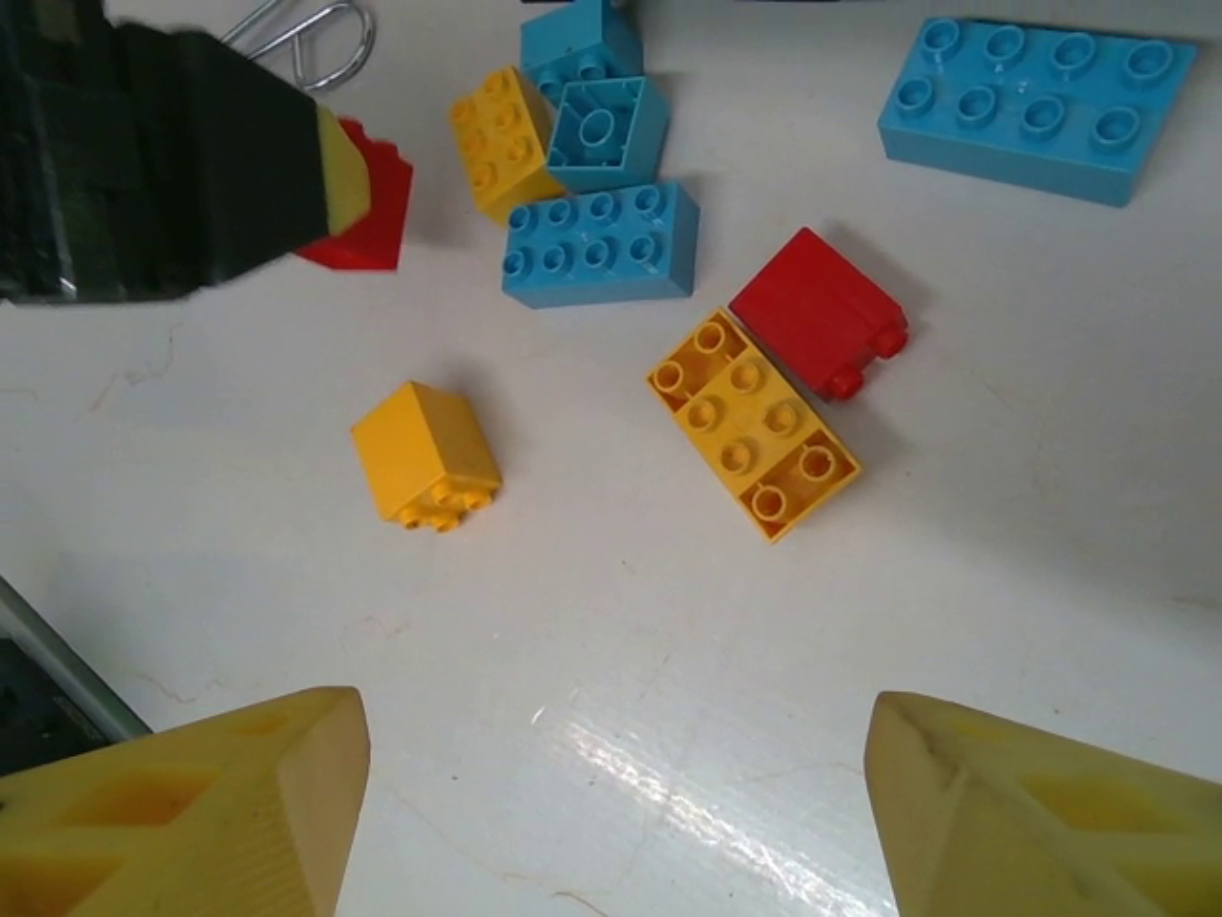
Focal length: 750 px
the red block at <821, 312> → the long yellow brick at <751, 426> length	3.7 cm
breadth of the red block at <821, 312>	4.0 cm
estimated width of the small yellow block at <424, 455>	4.4 cm
